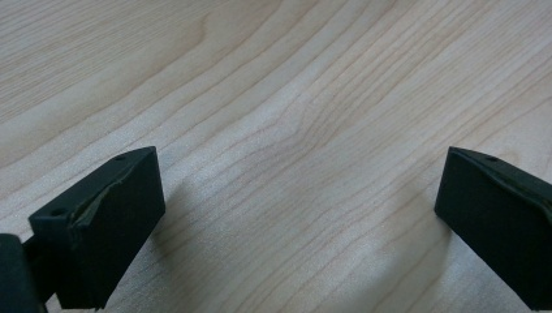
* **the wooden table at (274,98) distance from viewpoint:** 10.4 cm
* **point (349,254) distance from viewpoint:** 8.2 cm
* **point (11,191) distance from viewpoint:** 8.9 cm
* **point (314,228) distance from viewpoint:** 8.5 cm
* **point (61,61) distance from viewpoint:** 11.0 cm
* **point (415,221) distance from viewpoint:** 8.6 cm
